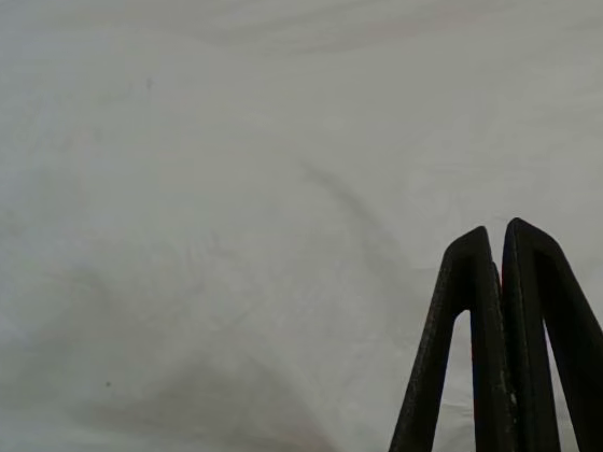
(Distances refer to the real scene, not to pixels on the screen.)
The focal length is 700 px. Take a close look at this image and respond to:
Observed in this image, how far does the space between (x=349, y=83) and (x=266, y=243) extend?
0.11 meters

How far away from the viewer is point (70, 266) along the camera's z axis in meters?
0.39

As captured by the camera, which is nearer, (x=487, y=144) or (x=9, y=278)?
(x=487, y=144)

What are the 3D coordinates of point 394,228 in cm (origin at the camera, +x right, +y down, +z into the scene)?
(4.7, 0.2, 35.4)

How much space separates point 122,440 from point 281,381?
113mm

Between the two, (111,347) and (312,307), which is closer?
(312,307)

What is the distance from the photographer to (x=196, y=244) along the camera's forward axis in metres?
0.38

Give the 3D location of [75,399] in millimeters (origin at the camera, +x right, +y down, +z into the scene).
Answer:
(-121, 96, 404)

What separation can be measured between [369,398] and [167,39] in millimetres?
260

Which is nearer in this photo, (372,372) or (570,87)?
(372,372)

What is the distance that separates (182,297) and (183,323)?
0.043 feet

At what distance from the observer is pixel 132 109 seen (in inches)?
16.70

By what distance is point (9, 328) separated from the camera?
404 millimetres

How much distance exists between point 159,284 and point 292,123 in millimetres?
111

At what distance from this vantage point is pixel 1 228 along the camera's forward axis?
412 mm

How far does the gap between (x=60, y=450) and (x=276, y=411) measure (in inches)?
5.29

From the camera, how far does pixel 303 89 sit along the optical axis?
1.348 feet

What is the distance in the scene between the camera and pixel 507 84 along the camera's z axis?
391 mm

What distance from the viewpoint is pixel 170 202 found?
0.39 metres

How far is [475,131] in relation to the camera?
1.222ft

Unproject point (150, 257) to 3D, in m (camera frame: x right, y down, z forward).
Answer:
(-0.076, 0.018, 0.380)
